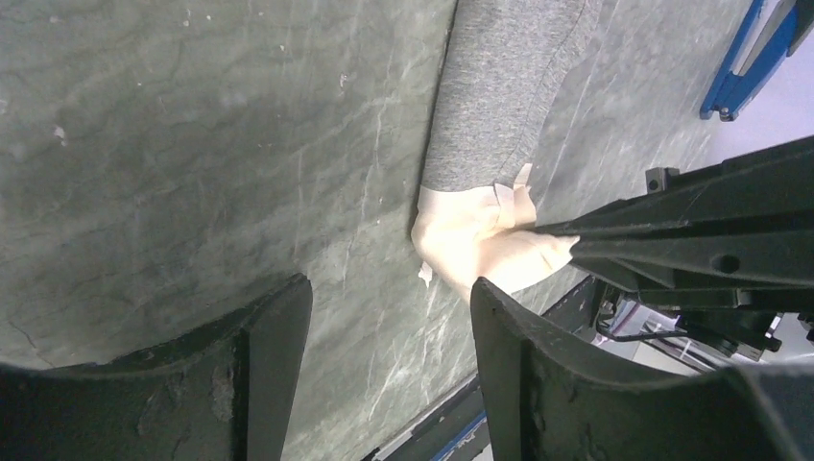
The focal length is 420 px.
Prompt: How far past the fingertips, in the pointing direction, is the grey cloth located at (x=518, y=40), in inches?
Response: 3.6

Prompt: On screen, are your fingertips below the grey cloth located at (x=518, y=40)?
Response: yes

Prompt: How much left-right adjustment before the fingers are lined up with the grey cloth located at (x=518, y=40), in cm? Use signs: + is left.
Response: -5.3

